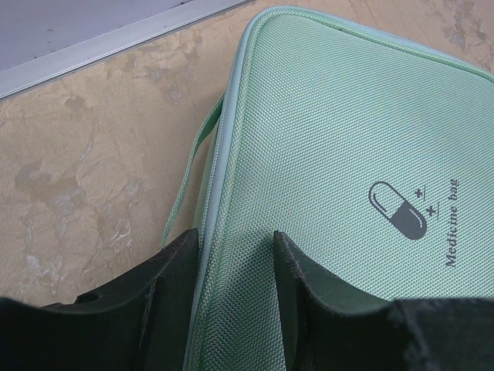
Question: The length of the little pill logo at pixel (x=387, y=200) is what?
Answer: 3.9 cm

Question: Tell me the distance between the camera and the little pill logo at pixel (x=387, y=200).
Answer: 16.6 cm

